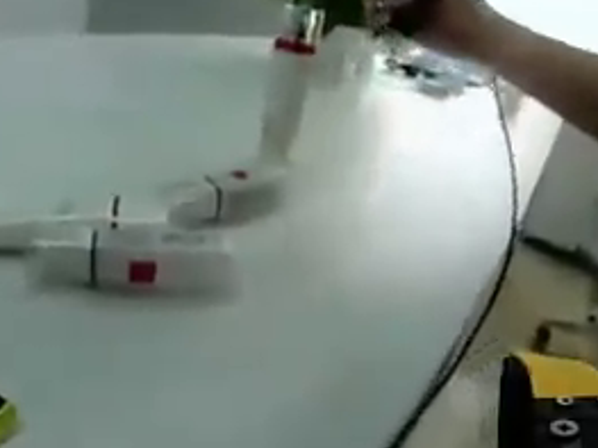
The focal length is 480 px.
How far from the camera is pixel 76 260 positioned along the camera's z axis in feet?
0.849

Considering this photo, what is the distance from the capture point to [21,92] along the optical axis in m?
0.586

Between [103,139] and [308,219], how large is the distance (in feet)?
0.805

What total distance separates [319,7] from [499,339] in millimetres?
1302

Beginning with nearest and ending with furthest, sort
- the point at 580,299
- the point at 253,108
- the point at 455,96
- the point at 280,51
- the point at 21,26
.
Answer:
the point at 280,51
the point at 253,108
the point at 455,96
the point at 580,299
the point at 21,26

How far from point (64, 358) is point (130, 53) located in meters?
0.937

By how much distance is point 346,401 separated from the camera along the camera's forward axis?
0.770ft

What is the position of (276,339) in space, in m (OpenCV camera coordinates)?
(-0.011, 0.066, 0.267)

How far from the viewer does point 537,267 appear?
218.6 cm

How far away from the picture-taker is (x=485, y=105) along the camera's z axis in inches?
48.12

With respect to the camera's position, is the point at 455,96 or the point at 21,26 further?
the point at 21,26

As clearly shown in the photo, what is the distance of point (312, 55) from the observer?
47.1cm

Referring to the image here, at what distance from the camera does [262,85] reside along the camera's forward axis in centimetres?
88.9

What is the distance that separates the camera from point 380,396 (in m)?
0.242

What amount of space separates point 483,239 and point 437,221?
0.049m

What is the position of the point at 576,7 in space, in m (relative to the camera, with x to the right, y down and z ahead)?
(1.397, -0.958, 1.896)

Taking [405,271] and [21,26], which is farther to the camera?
[21,26]

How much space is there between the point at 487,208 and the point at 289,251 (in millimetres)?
277

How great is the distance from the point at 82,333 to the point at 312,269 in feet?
0.545

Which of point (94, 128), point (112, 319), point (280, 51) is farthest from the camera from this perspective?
point (94, 128)

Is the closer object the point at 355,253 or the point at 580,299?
the point at 355,253

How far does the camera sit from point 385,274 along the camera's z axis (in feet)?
1.162

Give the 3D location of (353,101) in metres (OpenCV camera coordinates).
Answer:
(0.109, -0.234, 0.910)
